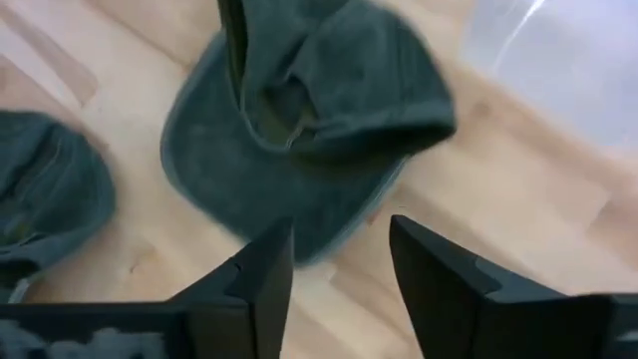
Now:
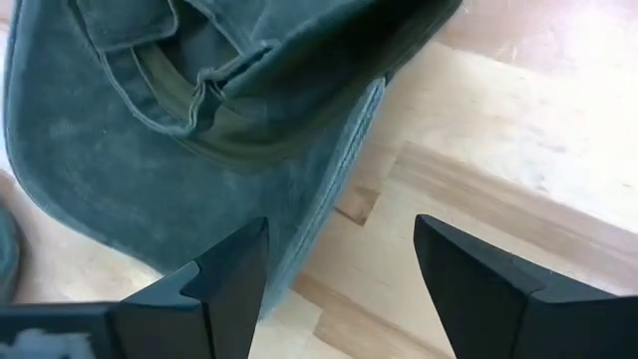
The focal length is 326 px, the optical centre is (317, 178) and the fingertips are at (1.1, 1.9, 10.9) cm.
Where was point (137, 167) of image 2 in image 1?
[235, 162]
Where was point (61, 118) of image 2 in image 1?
[198, 123]
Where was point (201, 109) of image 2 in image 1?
[294, 141]
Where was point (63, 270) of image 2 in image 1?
[145, 218]
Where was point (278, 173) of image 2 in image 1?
[332, 185]
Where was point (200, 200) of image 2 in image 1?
[274, 192]
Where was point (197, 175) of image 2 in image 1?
[277, 175]
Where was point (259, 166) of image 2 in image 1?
[320, 178]
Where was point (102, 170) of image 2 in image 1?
[212, 159]
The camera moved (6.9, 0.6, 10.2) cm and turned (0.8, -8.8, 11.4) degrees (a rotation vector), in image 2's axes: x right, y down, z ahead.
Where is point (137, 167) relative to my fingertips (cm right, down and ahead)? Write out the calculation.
Same point in image 1: (235, 162)
Lens distortion: small
Corrected for the turn = (235, 162) rotated by (-0.8, 8.8, -11.4) degrees = (285, 178)
Parallax in x = 285 - 137 = 148 px
Pixels from centre = 285 - 317 = -32 px
Depth = (focal length · move right - pixels from centre · move ahead) / parallax = (326 · 6.9 - (-32) · 10.2) / 148 = (2249.4 - (-326.4)) / 148 = 2575.8 / 148 = 17.4 cm
Right of the camera = (x - centre x) · depth / focal length = (137 - 317) · 17.4 / 326 = -9.6 cm
Down from the camera = (y - centre y) · depth / focal length = (167 - 178) · 17.4 / 326 = -0.6 cm
Offset = (right, down, depth) - fingertips = (-9.6, -0.6, 17.4) - (1.1, 1.9, 10.9) = (-10.7, -2.5, 6.5) cm
Between the fingers? no
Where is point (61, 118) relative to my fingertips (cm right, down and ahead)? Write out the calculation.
Same point in image 1: (198, 123)
Lens distortion: small
Corrected for the turn = (198, 123) rotated by (-0.8, 8.8, -11.4) degrees = (244, 149)
Parallax in x = 244 - 61 = 183 px
Pixels from centre = 244 - 317 = -73 px
Depth = (focal length · move right - pixels from centre · move ahead) / parallax = (326 · 6.9 - (-73) · 10.2) / 183 = (2249.4 - (-744.6)) / 183 = 2994 / 183 = 16.4 cm
Right of the camera ≈ -13.1 cm
Down from the camera ≈ -3.1 cm
Offset = (right, down, depth) - fingertips = (-13.1, -3.1, 16.4) - (1.1, 1.9, 10.9) = (-14.2, -5.0, 5.5) cm
Between the fingers? no
